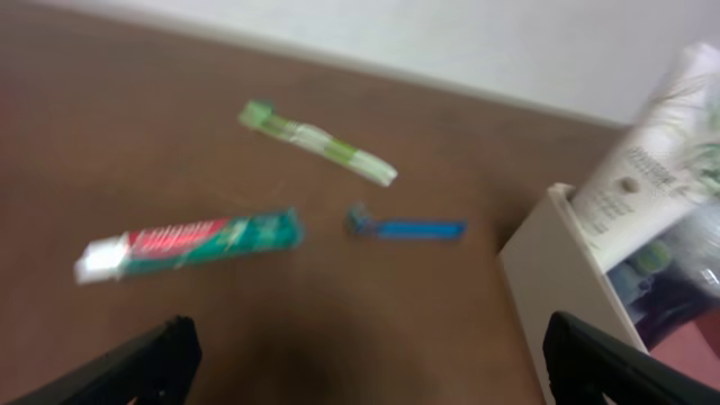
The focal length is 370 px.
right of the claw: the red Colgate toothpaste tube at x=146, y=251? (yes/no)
no
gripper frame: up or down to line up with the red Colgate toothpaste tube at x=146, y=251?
To aim directly at the red Colgate toothpaste tube at x=146, y=251, the end effector must shift, in its own frame, down.
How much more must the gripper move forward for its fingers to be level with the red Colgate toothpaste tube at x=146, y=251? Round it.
The gripper's remaining advance to be level with the red Colgate toothpaste tube at x=146, y=251 is 14 centimetres.
